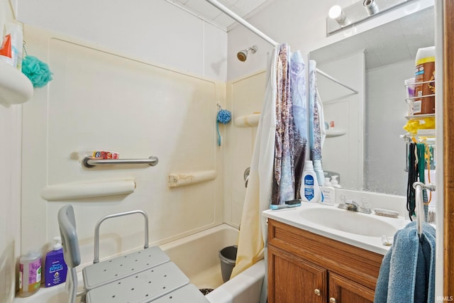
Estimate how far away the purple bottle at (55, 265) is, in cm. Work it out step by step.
Opposite edges: (55, 237), (55, 285)
Physical size ≈ 28.3 cm
Size in pixels = 285 − 237 = 48 px
Focal length ≈ 190 px
Depth = focal length × physical size ÷ size in pixels = 190 × 28.3 ÷ 48 = 112.0 cm
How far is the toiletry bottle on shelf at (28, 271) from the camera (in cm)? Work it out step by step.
Opposite edges: (30, 251), (29, 296)
Physical size ≈ 24.1 cm
Size in pixels = √((30 − 29)² + (296 − 251)²) = 45 px
Depth = focal length × physical size ÷ size in pixels = 190 × 24.1 ÷ 45 = 101.8 cm
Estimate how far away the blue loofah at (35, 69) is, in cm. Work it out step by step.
Opposite edges: (25, 56), (47, 84)
Physical size ≈ 19.6 cm
Size in pixels = √((47 − 25)² + (84 − 56)²) = 36 px
Depth = focal length × physical size ÷ size in pixels = 190 × 19.6 ÷ 36 = 103.4 cm
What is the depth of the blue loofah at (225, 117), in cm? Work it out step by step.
Opposite edges: (224, 109), (224, 124)
Physical size ≈ 15.2 cm
Size in pixels = 124 − 109 = 15 px
Depth = focal length × physical size ÷ size in pixels = 190 × 15.2 ÷ 15 = 192.5 cm
